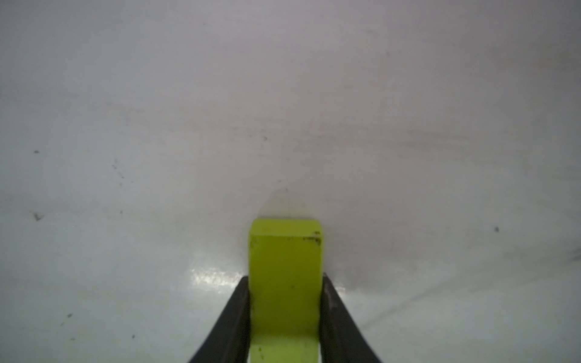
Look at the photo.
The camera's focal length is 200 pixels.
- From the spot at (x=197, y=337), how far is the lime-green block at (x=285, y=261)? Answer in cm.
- 7.2 cm
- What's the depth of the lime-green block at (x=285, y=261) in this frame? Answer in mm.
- 80 mm
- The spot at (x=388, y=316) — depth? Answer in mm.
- 100 mm
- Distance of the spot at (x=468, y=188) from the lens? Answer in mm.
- 88 mm
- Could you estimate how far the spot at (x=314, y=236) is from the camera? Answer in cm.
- 7.9 cm
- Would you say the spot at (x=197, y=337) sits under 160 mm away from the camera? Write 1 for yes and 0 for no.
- 1
